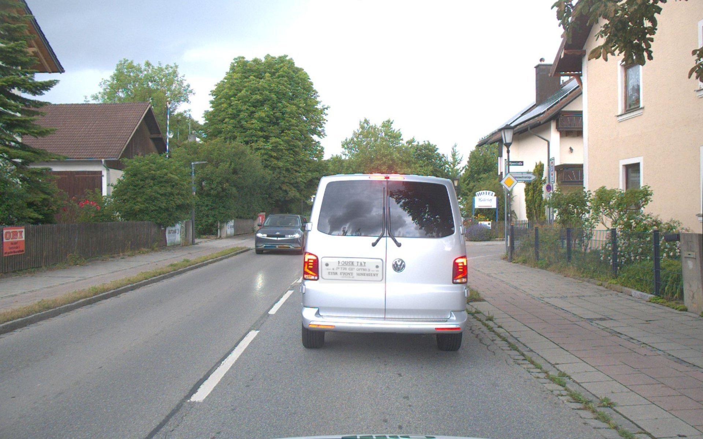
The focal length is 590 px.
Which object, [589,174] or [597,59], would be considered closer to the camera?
[597,59]

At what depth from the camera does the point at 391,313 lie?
19.9 feet

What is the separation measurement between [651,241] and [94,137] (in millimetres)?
35906

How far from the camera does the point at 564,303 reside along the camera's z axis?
10222 mm

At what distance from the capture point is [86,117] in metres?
41.1

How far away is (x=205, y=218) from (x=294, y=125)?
609 inches

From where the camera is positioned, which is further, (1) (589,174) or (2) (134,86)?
(2) (134,86)

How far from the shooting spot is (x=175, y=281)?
13.6m

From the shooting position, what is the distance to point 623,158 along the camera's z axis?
1744cm

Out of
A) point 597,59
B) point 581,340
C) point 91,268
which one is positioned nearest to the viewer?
point 597,59

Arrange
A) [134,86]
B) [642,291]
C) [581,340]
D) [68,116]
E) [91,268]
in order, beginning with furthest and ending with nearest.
1. [134,86]
2. [68,116]
3. [91,268]
4. [642,291]
5. [581,340]

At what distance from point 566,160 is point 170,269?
1150 inches

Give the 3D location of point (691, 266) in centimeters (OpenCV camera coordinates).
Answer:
(500, 73, 885)

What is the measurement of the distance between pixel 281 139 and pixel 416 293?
43.6m

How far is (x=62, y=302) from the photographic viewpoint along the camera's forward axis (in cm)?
945

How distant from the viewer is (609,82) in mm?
18218

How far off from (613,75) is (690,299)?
1077cm

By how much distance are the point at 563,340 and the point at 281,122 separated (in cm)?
4267

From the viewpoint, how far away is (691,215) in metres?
14.3

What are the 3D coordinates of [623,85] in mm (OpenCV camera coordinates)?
(7864, -3681, 17461)

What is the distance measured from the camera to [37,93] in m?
15.5

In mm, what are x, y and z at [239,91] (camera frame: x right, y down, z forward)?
(-9776, -9825, 48967)

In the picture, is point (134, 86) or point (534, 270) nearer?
point (534, 270)
